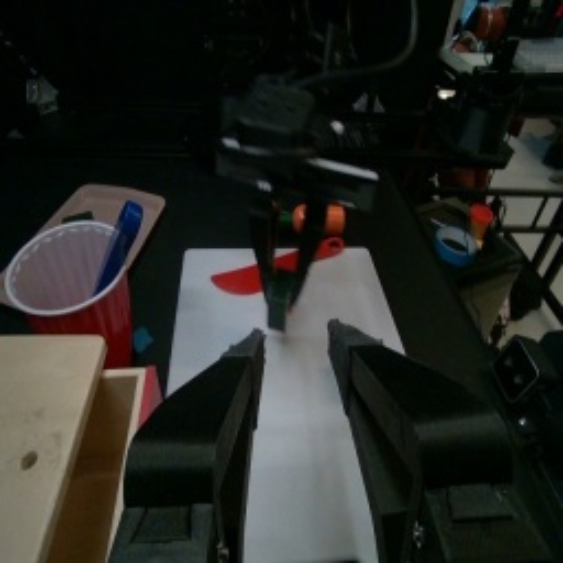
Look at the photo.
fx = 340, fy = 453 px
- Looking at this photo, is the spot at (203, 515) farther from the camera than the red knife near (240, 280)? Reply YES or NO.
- NO
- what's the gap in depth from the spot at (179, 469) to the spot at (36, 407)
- 14.1 centimetres
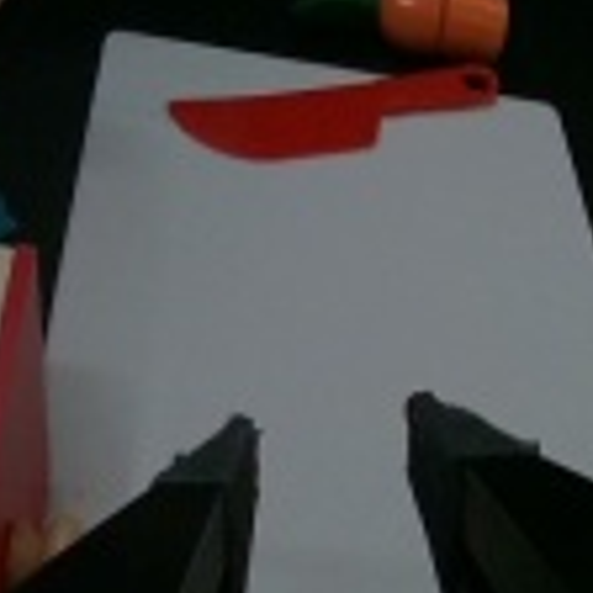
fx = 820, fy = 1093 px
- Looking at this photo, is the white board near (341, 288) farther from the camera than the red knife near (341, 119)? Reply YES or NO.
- NO
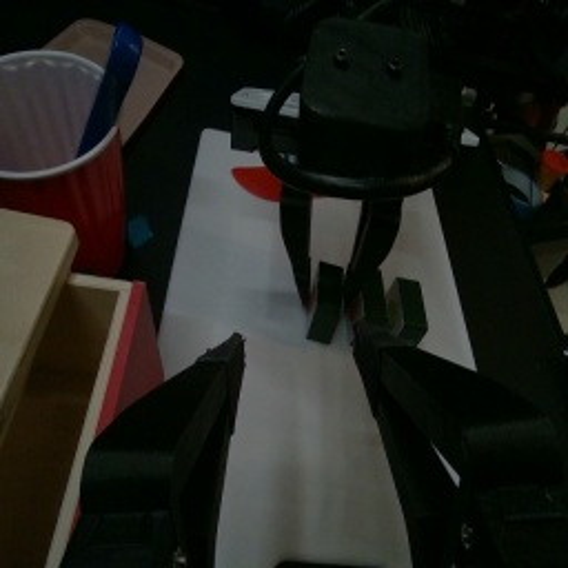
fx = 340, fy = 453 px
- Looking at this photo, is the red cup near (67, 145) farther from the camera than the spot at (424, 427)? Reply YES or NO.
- YES
